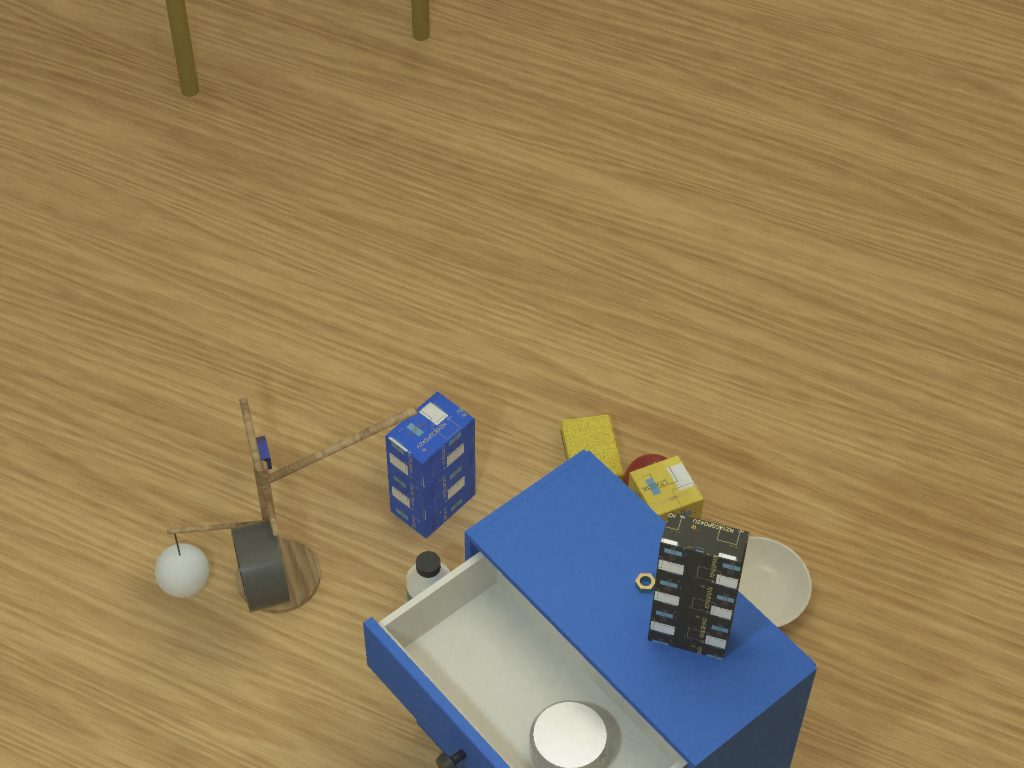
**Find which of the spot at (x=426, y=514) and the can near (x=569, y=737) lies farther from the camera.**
the spot at (x=426, y=514)

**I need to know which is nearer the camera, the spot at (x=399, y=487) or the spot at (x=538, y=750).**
the spot at (x=538, y=750)

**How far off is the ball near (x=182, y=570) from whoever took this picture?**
2.3 meters

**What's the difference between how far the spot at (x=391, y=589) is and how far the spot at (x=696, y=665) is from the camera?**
0.4 meters

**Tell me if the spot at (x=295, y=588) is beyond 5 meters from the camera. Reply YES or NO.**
NO

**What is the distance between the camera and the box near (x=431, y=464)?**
2.3 meters

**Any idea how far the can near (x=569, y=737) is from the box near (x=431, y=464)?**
0.5 meters

